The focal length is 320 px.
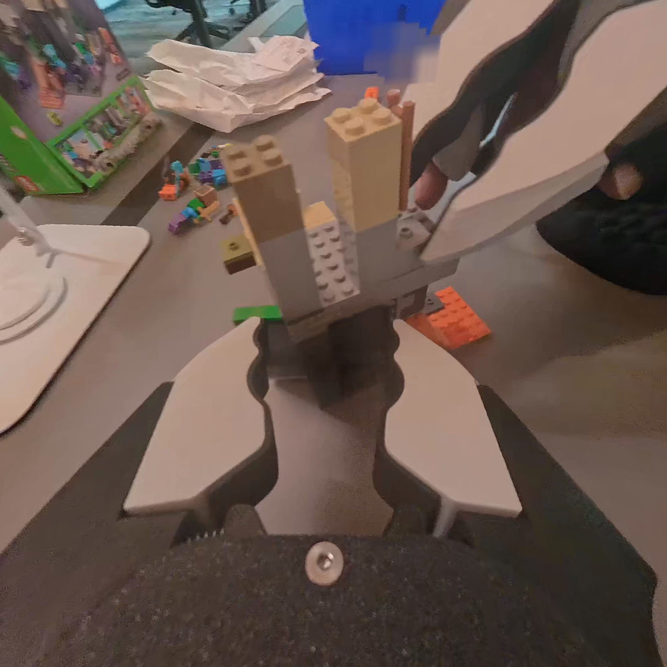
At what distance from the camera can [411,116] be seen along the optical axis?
91mm

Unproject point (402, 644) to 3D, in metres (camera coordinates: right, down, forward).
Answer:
(0.009, 0.041, 0.040)

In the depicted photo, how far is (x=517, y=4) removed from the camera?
0.106 m

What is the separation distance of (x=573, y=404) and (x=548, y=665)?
192mm

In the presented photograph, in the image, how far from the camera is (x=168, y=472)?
6.4cm

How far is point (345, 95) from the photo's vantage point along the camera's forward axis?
47.7 cm

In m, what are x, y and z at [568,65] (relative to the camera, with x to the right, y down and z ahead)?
(0.071, -0.080, 0.099)

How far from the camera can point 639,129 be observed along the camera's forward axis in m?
0.088

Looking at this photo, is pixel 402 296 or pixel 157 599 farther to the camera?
pixel 402 296

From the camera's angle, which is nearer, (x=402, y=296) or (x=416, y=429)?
(x=416, y=429)

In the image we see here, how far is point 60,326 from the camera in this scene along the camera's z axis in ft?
0.870

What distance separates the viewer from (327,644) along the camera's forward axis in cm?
4.0

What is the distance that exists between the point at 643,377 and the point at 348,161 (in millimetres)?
226

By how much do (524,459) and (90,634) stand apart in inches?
3.18

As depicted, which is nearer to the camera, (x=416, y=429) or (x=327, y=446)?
(x=416, y=429)

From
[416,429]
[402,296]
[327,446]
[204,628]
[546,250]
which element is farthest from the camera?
[546,250]

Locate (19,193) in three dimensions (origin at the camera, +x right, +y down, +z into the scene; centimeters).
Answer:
(-176.1, -78.0, 179.4)

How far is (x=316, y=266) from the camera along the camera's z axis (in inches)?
5.33

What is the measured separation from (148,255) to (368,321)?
266 mm

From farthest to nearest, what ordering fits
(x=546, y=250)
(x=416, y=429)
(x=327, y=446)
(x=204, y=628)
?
(x=546, y=250) > (x=327, y=446) > (x=416, y=429) > (x=204, y=628)

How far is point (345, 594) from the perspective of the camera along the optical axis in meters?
0.044

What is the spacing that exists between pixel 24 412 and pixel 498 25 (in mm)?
334

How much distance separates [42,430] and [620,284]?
42.3 centimetres
